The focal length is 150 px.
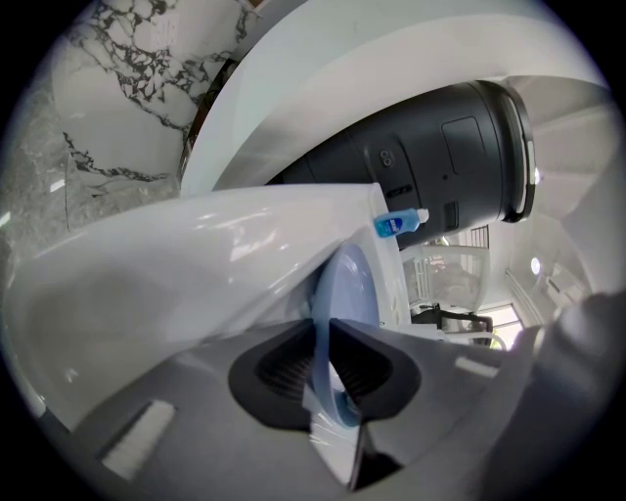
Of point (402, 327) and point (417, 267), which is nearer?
point (402, 327)

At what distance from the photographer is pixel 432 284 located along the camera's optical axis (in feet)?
2.299

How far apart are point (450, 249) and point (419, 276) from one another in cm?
23.4

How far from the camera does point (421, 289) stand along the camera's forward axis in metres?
0.755

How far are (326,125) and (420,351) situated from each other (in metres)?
0.444

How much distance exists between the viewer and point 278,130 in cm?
26.5

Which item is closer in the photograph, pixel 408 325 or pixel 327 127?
pixel 327 127

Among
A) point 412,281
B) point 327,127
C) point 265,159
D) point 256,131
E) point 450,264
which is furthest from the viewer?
point 412,281

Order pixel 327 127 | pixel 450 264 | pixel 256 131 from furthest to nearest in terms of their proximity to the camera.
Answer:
pixel 450 264
pixel 327 127
pixel 256 131

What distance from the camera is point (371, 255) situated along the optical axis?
30.3 cm

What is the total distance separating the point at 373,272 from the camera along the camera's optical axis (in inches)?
12.22

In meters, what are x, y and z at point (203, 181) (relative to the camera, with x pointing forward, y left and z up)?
(0.380, 0.360, 0.214)

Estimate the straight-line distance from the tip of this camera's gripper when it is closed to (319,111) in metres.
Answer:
0.366

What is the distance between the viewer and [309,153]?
456 millimetres

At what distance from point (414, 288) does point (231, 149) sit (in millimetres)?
1034

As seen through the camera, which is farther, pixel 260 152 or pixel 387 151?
pixel 387 151

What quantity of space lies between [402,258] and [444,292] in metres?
0.370

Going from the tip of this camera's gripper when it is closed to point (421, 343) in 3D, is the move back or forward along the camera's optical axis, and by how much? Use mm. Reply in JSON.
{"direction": "back", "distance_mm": 49}

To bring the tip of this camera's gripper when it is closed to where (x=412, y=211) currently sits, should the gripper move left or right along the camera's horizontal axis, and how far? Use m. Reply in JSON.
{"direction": "right", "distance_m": 0.186}

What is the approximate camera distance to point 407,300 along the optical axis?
0.404 meters

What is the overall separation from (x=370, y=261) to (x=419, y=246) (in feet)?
1.657

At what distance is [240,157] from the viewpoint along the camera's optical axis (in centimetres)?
30.0

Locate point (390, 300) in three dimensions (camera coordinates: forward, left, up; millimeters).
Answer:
(342, -191, -136)

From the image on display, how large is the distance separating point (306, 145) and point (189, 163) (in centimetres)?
43.5

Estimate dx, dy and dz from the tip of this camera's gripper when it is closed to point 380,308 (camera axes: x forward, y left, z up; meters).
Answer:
(0.222, -0.152, -0.097)

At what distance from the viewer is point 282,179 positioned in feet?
1.803

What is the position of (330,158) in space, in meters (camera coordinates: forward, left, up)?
(0.443, -0.046, 0.300)
